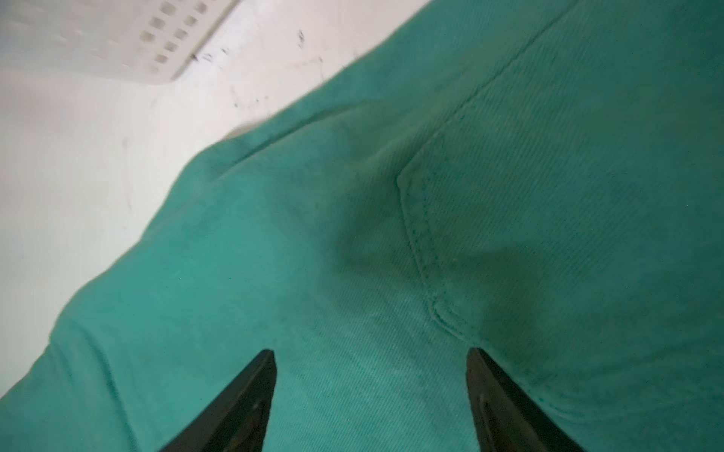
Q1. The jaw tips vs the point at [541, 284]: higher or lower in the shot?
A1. Lower

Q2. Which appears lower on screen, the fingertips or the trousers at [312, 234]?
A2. The fingertips

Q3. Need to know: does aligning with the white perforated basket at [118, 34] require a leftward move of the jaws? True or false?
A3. True

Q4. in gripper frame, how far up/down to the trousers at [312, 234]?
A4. 2.0 centimeters up

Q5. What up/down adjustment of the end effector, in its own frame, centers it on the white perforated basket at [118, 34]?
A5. 10.9 centimeters up

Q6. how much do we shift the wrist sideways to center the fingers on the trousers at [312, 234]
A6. 2.8 centimeters to the left

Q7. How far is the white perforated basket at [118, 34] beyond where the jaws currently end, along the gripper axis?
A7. Roughly 10.3 centimeters

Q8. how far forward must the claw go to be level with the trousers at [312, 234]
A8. Roughly 5.6 centimeters

